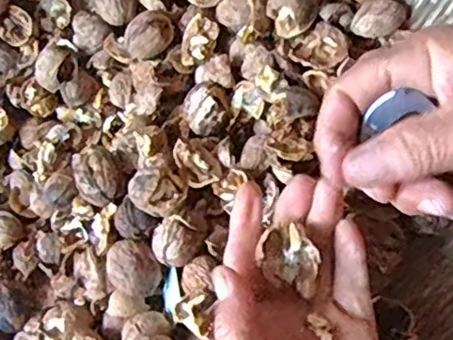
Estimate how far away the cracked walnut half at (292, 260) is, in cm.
27.6
